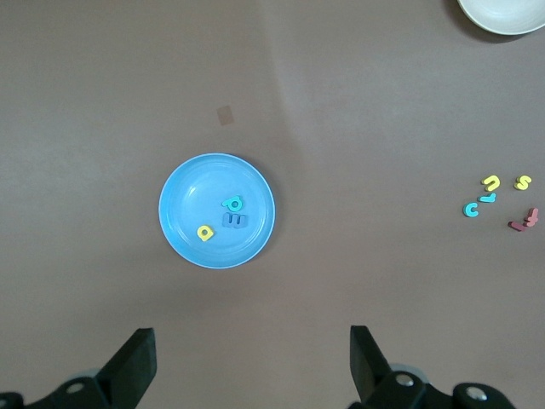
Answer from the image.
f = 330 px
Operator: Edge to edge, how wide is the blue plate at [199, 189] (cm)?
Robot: 19.6 cm.
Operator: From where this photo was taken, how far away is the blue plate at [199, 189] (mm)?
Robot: 573 mm.
